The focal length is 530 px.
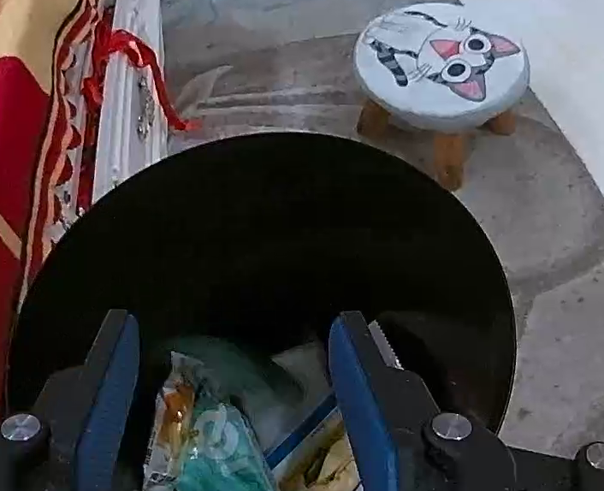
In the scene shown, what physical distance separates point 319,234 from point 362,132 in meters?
0.621

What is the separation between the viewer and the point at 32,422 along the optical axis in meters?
0.073

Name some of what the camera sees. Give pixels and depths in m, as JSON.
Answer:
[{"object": "teal packet", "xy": [221, 483], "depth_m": 0.277}, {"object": "small cat-face stool", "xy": [439, 68], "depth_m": 0.703}, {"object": "bin", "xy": [263, 218], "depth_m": 0.277}]

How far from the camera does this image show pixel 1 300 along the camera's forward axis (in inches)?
9.08

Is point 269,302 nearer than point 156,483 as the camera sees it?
No

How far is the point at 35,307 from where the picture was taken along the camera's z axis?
21.1 centimetres

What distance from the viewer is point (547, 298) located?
68.1 centimetres

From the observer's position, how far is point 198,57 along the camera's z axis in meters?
1.046

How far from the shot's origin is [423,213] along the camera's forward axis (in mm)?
229

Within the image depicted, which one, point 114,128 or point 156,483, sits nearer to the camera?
point 156,483

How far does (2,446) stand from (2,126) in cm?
26.8

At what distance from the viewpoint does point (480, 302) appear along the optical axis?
20.5cm

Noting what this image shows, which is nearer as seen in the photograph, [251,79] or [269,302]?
[269,302]

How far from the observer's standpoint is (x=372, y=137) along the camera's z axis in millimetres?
857

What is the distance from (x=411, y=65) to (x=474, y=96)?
10.6 cm

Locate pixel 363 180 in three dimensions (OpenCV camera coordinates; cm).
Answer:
(2.9, -3.0, 24.4)

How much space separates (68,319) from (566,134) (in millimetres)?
859

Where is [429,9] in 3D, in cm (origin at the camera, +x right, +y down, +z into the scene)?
(21.8, -37.3, 78.0)
